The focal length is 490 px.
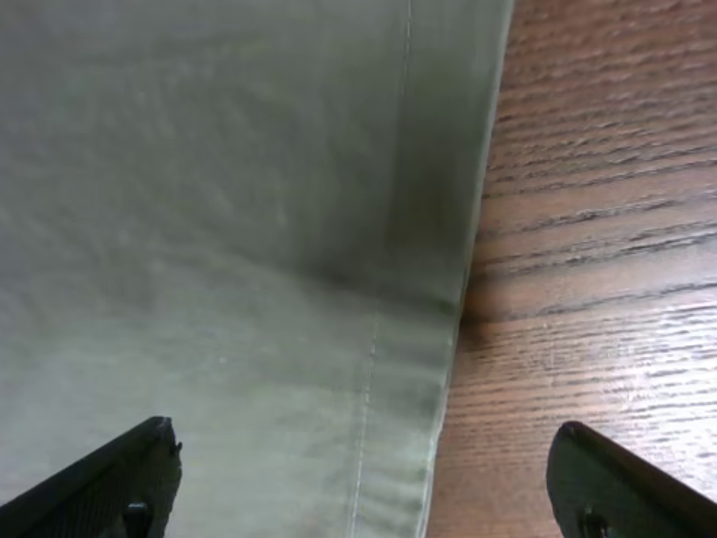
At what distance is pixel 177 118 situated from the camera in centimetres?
11.1

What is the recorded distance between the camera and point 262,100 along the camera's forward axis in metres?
0.11

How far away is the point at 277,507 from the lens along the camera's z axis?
14.5 cm

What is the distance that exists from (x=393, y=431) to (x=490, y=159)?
0.07m

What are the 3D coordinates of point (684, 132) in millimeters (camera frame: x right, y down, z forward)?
(66, -28, 96)

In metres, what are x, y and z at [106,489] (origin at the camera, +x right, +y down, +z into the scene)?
(-0.036, 0.032, 0.069)

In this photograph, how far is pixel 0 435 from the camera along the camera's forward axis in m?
0.15

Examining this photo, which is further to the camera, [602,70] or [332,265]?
[332,265]

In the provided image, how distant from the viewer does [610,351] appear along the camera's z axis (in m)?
0.11

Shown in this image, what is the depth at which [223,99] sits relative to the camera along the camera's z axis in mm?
108

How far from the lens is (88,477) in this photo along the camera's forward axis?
0.07 metres

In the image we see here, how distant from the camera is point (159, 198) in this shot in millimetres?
118

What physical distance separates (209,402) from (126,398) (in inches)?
1.02

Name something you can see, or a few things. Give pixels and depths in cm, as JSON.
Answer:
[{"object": "stitched hem", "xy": [383, 299], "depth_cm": 11.8}]

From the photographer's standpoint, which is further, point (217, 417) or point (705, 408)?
point (217, 417)

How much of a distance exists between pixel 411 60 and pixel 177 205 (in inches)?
2.53

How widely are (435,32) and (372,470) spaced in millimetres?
111
